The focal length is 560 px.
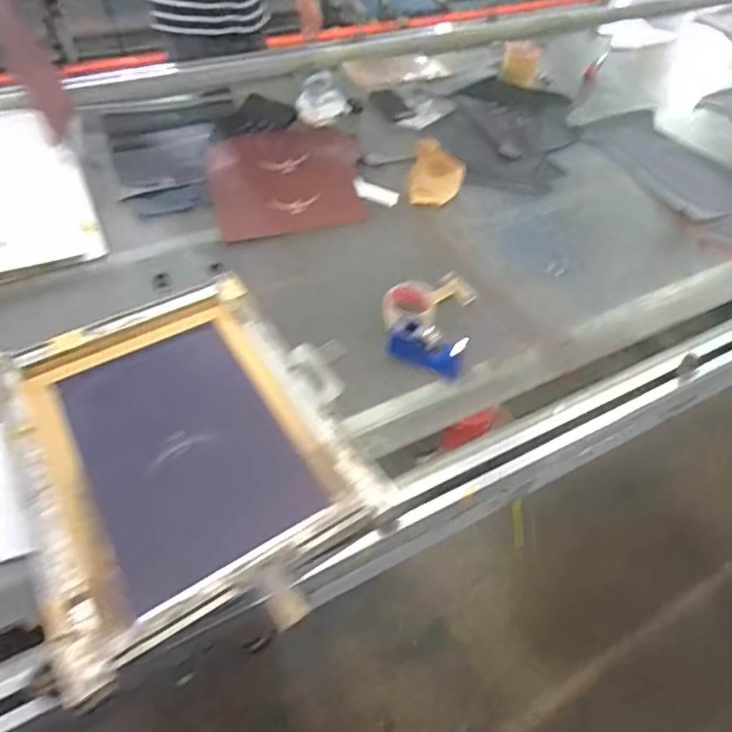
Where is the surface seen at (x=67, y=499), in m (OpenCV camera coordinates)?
(-0.376, 0.170, 0.776)

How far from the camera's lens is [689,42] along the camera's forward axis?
5.521ft

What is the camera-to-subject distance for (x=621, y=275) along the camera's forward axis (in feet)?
3.521

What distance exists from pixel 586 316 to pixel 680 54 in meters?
1.212

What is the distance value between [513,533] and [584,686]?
1.288ft

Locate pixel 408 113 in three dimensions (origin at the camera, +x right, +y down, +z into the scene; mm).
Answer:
(110, -635, 1392)

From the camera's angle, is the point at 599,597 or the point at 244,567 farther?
the point at 599,597

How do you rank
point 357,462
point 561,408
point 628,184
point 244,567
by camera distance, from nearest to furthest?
1. point 244,567
2. point 357,462
3. point 561,408
4. point 628,184

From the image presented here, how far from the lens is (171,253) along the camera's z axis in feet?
3.702

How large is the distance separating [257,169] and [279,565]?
0.905 meters

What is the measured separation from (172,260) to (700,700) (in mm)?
1464

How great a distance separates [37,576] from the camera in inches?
28.86

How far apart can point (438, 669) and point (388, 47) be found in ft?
5.529

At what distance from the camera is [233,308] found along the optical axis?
99.1 centimetres

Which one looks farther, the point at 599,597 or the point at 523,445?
the point at 599,597

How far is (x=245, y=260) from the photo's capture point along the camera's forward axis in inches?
45.04

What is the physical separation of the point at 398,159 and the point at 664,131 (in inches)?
28.09

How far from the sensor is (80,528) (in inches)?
29.50

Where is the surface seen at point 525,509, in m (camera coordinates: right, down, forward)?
(0.456, 0.405, 1.559)

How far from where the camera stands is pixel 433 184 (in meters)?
1.233

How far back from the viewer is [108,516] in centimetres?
80.1

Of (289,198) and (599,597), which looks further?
(599,597)

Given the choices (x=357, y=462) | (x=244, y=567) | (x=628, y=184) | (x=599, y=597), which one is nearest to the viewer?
(x=244, y=567)
